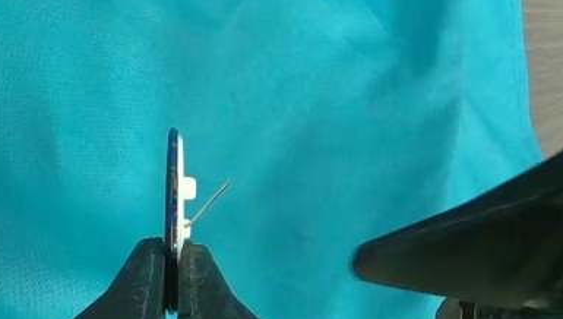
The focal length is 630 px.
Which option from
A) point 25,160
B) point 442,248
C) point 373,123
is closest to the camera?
point 25,160

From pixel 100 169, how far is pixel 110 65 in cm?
3.6

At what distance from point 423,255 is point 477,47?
0.264 metres

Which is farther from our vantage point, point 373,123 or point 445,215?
point 373,123

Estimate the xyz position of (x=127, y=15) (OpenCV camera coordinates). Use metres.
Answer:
(-0.054, -0.050, 0.216)

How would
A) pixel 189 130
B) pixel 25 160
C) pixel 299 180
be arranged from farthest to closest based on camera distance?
pixel 299 180 > pixel 189 130 > pixel 25 160

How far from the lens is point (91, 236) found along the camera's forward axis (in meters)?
0.207

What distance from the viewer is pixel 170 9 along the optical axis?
231 millimetres

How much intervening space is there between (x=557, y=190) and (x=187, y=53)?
0.434 ft

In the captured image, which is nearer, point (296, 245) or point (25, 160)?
point (25, 160)

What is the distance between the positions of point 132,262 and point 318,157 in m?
0.196

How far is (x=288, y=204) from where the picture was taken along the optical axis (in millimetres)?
296

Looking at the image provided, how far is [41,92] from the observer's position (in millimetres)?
190

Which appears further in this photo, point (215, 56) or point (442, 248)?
point (215, 56)

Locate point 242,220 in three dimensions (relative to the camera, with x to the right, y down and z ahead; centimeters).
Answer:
(-1.8, 2.6, 27.3)

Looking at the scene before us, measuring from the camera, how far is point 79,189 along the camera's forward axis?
20.4cm

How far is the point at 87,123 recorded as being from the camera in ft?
0.670

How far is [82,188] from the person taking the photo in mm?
205

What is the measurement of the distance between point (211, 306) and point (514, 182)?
13.9 centimetres

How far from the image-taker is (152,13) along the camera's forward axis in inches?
8.84

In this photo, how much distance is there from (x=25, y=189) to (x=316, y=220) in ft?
0.512

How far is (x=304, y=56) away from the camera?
29.6cm

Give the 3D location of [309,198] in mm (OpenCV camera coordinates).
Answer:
(12, 19, 306)
